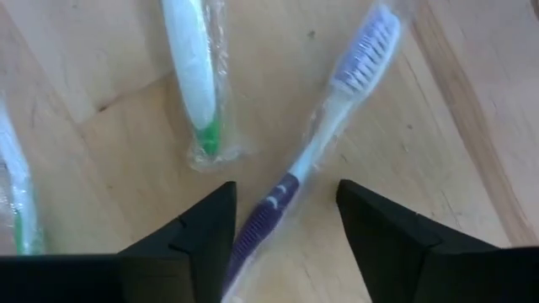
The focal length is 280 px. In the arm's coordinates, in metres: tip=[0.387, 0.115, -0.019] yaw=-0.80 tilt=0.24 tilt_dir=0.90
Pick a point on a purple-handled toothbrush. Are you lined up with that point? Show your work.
Purple-handled toothbrush: at (320, 151)
Going straight down, the gripper lands at: (294, 195)
Gap right in the picture ≈ 0.008 m
Gap up in the picture ≈ 0.020 m
Picture right, in the arm's axes = (cos(yaw), sin(yaw)) = (cos(-0.80), sin(-0.80)) = (0.697, -0.717)
Picture up, in the arm's axes = (-sin(yaw), cos(yaw)) = (0.717, 0.697)
Move = gap right · picture right + gap up · picture up = 0.008 · (0.697, -0.717) + 0.020 · (0.717, 0.697) = (0.020, 0.008) m
Target = tip + move = (0.387, 0.115) + (0.020, 0.008) = (0.407, 0.123) m
Length of the move = √(0.020² + 0.008²) = 0.022 m
Lined up (within 0.02 m)? 0.022 ≥ 0.02, so no
